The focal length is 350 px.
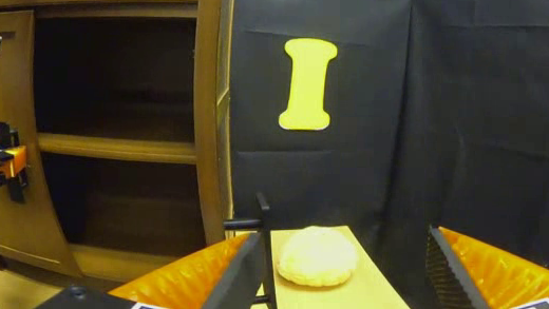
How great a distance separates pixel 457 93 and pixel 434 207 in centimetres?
25.4

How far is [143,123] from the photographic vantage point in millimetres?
407

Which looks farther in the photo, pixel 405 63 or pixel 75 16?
pixel 405 63

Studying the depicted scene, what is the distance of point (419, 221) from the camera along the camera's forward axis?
24.88 inches

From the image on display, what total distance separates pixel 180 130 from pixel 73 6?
0.202 m

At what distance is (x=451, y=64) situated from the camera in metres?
0.524

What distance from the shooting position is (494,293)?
3.11 inches

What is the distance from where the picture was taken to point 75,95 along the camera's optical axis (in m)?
0.467

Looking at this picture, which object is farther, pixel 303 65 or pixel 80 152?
pixel 303 65

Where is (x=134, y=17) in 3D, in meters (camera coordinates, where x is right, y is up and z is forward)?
(-0.122, 0.119, 0.242)

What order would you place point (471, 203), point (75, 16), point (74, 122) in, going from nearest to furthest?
point (75, 16), point (74, 122), point (471, 203)

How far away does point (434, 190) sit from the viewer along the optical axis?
1.945 feet

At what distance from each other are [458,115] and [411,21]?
249 mm

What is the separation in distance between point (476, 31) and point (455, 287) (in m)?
0.542

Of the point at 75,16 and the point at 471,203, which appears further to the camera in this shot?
the point at 471,203

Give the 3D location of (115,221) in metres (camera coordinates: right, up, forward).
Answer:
(-0.249, -0.130, 0.482)

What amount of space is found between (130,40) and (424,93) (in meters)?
0.535

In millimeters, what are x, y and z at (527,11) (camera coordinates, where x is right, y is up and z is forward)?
(380, 231, 360)

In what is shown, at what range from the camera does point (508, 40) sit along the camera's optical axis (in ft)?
1.331

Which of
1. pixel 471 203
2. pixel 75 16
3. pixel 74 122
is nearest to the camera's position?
pixel 75 16

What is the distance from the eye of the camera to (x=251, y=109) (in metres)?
0.574

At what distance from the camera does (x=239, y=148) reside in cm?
59.2

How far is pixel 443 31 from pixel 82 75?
0.637 meters
